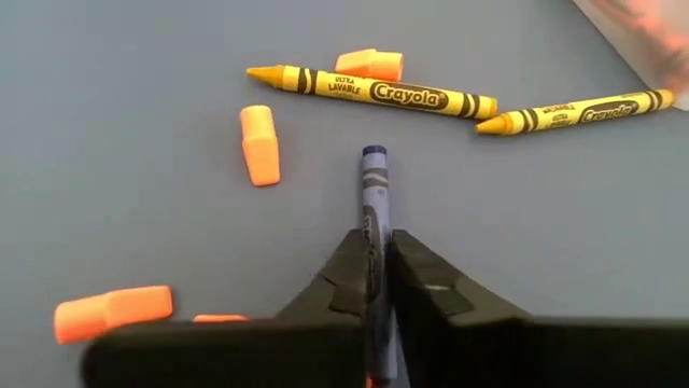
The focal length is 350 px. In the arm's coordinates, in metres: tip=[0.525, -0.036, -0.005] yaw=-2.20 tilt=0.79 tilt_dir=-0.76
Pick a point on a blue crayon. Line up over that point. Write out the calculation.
Blue crayon: at (376, 189)
Spot straight below the gripper: (377, 252)
Offset right in the image ≈ -0.003 m
Offset up in the image ≈ 0.016 m
Image right, in the arm's axes = (cos(yaw), sin(yaw)) = (cos(-2.20), sin(-2.20)) = (-0.589, -0.808)
Image up, in the arm's axes = (-sin(yaw), cos(yaw)) = (0.808, -0.589)
Move = offset right × image right + offset up × image up = -0.003 × (-0.589, -0.808) + 0.016 × (0.808, -0.589) = (0.015, -0.007) m
New position = tip + move = (0.525, -0.036) + (0.015, -0.007) = (0.540, -0.043) m
Length of the move = √(0.015² + (-0.007)²) = 0.017 m
Lined up before moving (within 0.02 m)? 0.017 < 0.02, so yes
